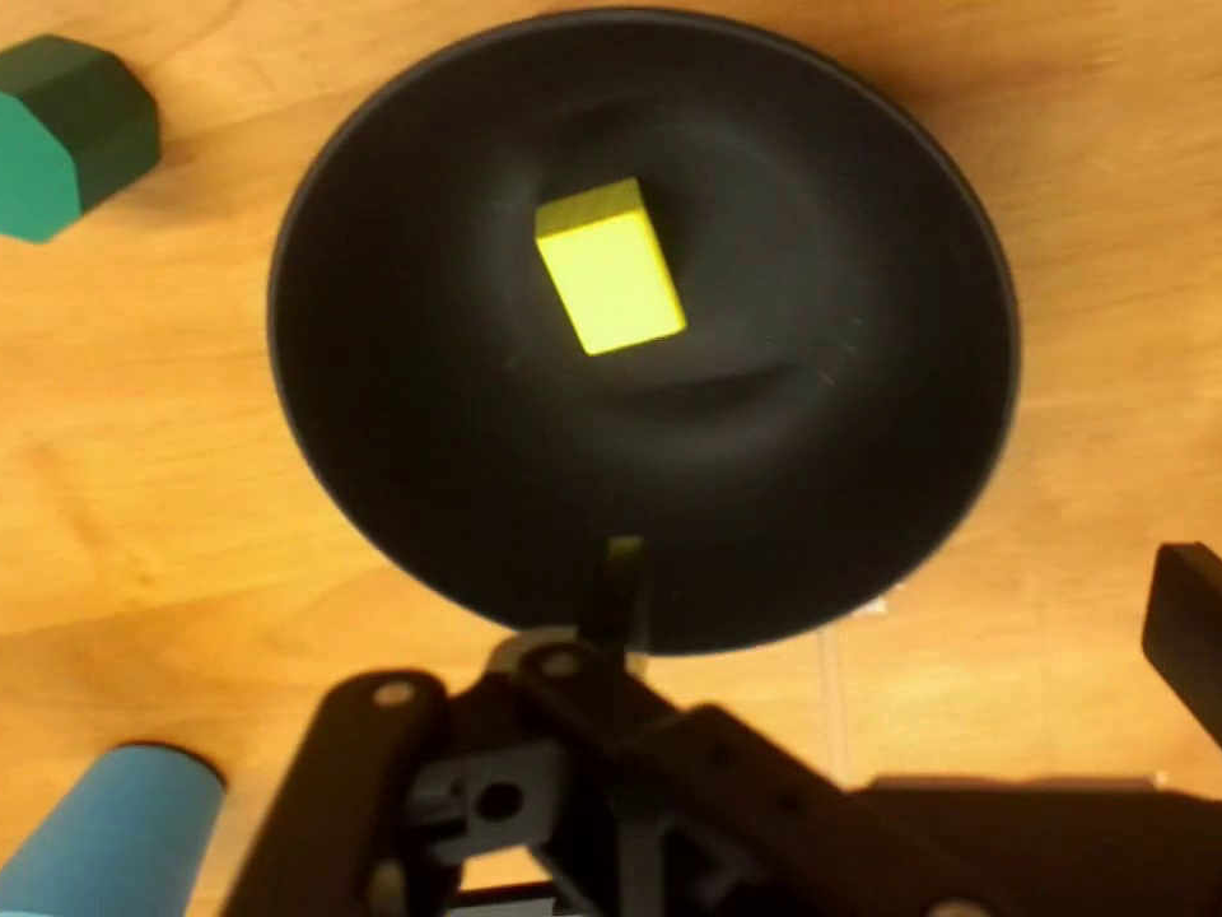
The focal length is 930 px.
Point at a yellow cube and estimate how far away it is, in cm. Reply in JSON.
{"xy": [614, 273], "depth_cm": 23.9}
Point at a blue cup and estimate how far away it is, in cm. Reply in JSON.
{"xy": [110, 833], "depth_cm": 37.2}
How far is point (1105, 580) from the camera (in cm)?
33.9
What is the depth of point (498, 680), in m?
0.119
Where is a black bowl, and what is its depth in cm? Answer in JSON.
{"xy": [792, 445], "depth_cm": 29.0}
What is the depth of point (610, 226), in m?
0.230
